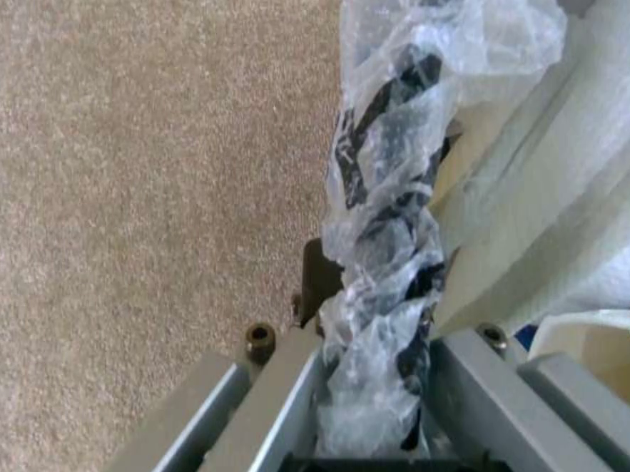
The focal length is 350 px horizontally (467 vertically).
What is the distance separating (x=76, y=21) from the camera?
1.104 feet

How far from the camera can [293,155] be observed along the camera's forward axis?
33.7cm

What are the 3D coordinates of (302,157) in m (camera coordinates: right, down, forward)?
(-0.012, -0.057, 0.337)

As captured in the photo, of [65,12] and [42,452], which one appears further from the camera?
[65,12]

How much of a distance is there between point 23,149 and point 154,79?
0.428 ft

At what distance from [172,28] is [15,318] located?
9.84 inches

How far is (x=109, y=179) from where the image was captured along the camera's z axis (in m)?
0.326

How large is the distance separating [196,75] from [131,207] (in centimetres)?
11.5

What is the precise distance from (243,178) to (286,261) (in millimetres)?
73

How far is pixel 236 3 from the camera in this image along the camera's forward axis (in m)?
0.346

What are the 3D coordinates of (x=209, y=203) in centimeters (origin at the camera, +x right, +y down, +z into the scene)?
(-10.1, -2.3, 32.9)

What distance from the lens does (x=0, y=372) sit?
1.004 feet

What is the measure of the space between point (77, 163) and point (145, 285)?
110 mm

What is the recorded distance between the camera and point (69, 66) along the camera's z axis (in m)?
0.333

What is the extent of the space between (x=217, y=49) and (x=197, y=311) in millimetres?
193

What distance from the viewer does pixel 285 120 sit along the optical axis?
339 millimetres

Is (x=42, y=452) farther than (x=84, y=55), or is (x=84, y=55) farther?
(x=84, y=55)

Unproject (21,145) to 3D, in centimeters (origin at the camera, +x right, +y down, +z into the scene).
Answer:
(-27.8, -6.4, 32.4)

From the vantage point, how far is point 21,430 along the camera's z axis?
0.303 m

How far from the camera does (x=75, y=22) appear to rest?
0.336 metres
